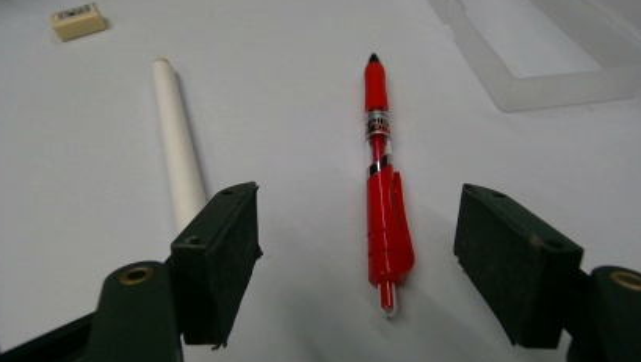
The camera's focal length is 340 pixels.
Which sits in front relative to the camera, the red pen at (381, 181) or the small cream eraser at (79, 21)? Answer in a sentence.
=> For the red pen at (381, 181) versus the small cream eraser at (79, 21), closer to the camera is the red pen.
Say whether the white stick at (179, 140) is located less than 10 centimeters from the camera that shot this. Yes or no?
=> No
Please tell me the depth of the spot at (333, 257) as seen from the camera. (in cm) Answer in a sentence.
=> The depth of the spot at (333, 257) is 12.5 centimeters.
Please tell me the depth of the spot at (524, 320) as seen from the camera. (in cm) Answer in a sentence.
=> Relative to the camera, the spot at (524, 320) sits at a depth of 6.8 centimeters.
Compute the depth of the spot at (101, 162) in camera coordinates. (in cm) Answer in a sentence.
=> The estimated depth of the spot at (101, 162) from the camera is 16.9 centimeters.
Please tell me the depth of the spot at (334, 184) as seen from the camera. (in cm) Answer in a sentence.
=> The estimated depth of the spot at (334, 184) from the camera is 14.7 centimeters.
